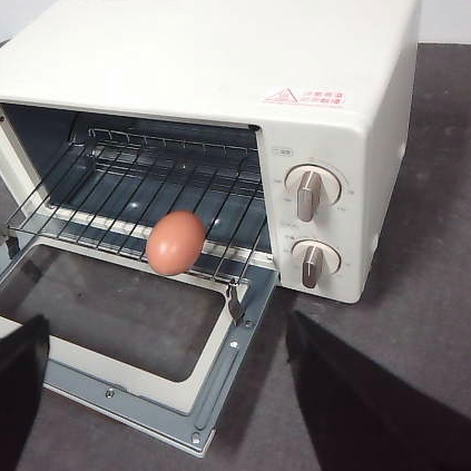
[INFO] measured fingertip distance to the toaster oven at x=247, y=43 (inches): 12.4
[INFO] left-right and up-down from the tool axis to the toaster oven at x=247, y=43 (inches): right 2.4; up 2.0
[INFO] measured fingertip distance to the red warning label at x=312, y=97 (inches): 9.4
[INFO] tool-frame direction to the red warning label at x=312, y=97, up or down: up
